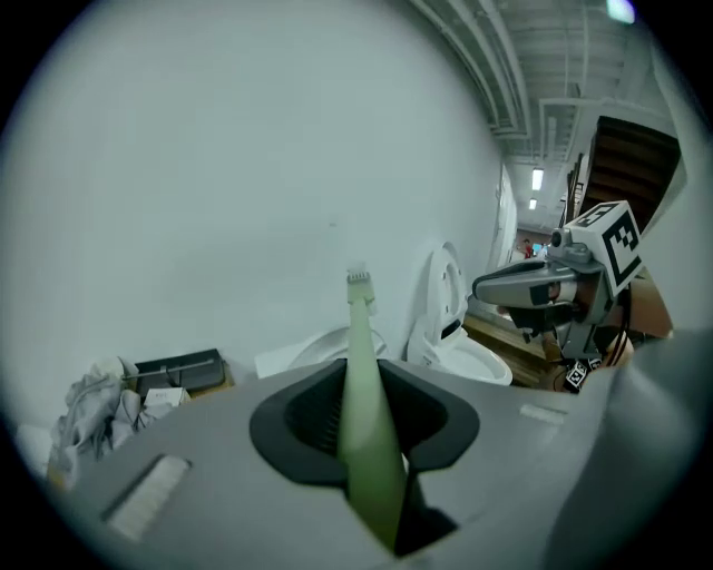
Prompt: How far from the camera would you say point (498,160) is? (in millimeters)
Response: 1630

Prompt: Guess how far point (287,190) is from the lens. (in millimeters)
Response: 406

Prompt: Could you check which is nearer to the camera, point (422,294) or point (472,246)?
Response: point (422,294)

Prompt: I need to know: is point (245,269) over 840 mm from the camera?
Response: No.

Prompt: How far are point (472,246) and point (246,257) from each other? (in millimeters)
Response: 1783

